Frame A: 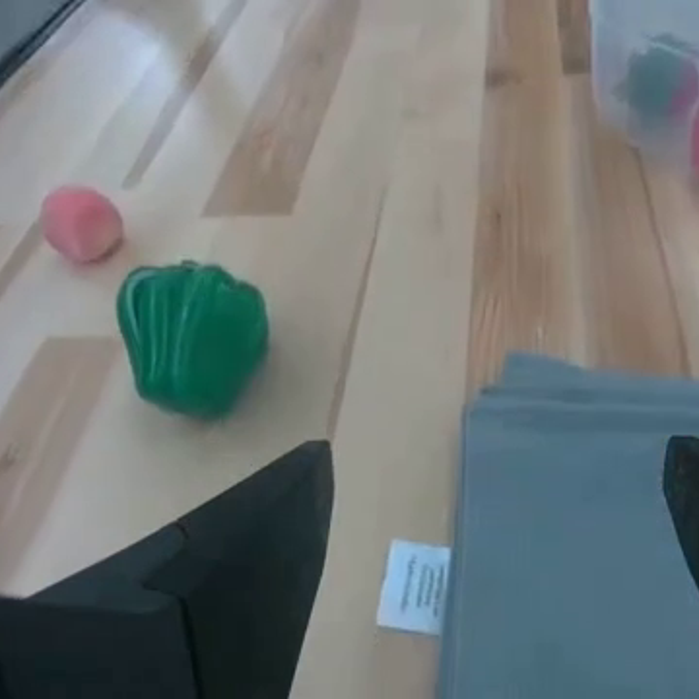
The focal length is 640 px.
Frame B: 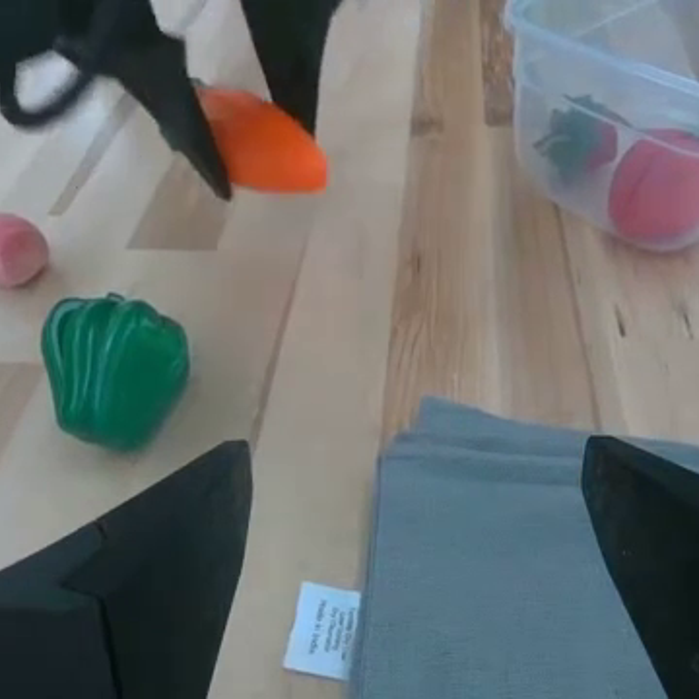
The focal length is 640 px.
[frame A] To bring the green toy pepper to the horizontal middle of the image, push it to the right.
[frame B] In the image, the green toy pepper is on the left.
